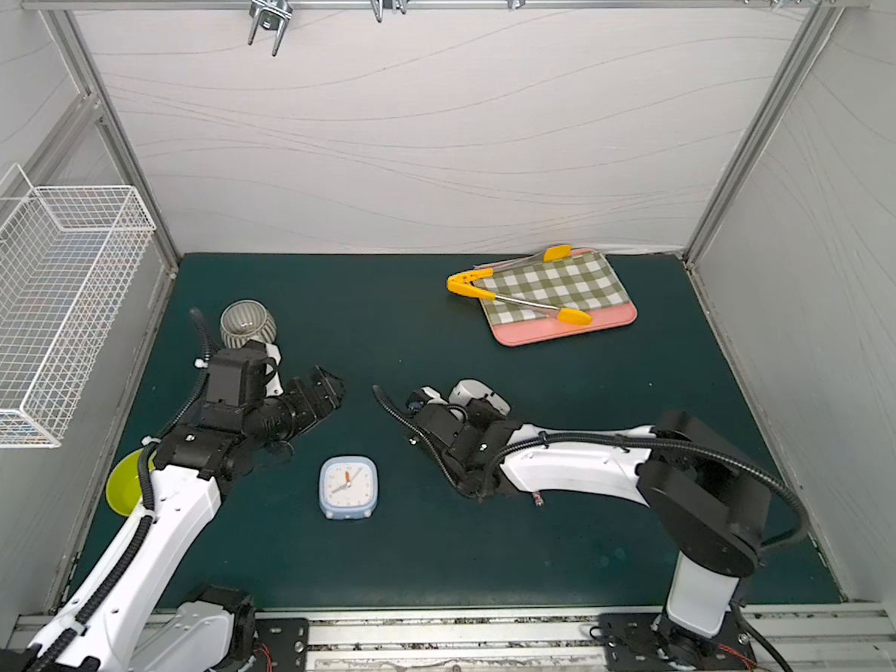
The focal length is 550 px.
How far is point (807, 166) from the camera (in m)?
0.933
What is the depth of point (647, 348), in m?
1.093
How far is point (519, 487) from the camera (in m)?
0.634
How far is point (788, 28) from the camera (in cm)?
90.2
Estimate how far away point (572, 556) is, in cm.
83.3
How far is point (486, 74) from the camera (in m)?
0.938
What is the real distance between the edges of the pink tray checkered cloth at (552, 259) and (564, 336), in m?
0.199
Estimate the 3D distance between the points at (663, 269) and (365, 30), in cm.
81.3
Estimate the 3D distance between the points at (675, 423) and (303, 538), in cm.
58.7
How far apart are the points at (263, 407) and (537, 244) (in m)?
0.768
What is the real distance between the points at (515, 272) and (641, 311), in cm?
27.1
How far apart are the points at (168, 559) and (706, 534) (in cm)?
46.5
